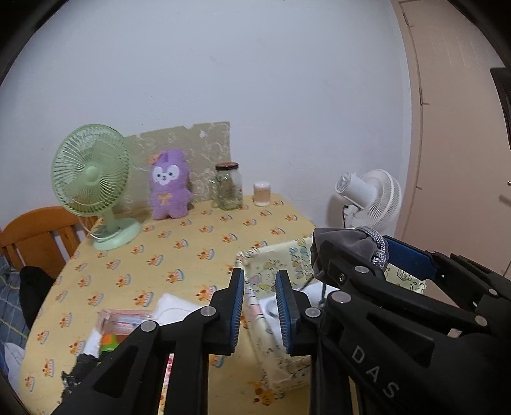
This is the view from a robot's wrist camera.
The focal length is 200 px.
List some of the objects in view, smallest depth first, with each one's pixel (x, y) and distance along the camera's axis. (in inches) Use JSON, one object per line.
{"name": "patterned fabric basket", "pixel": [282, 372], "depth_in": 4.2}
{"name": "white cloth", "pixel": [170, 308], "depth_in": 8.7}
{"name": "white cloth", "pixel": [313, 291], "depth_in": 11.2}
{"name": "purple plush toy", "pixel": [170, 196], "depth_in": 21.2}
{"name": "glass jar", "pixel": [227, 187], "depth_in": 22.8}
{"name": "white fan", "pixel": [375, 197], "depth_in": 26.1}

